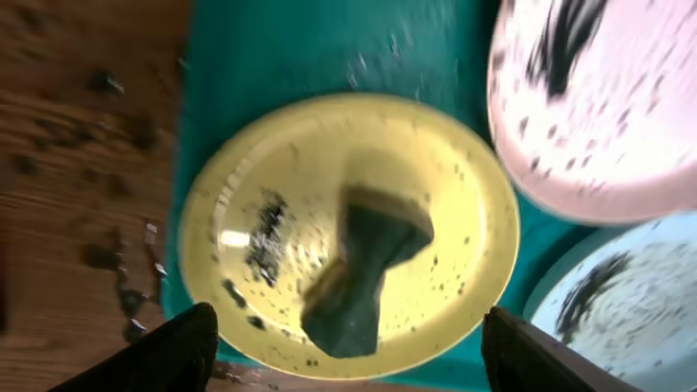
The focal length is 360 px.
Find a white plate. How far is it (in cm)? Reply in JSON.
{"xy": [610, 120], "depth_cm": 18.4}
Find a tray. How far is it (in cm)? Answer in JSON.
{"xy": [283, 54], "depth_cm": 16.4}
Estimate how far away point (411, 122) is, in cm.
17.7
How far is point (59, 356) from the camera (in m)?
0.24
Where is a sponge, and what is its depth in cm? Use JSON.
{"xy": [365, 267], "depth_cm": 18.3}
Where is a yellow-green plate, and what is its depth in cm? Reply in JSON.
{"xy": [294, 152], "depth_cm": 18.2}
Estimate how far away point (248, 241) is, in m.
0.20
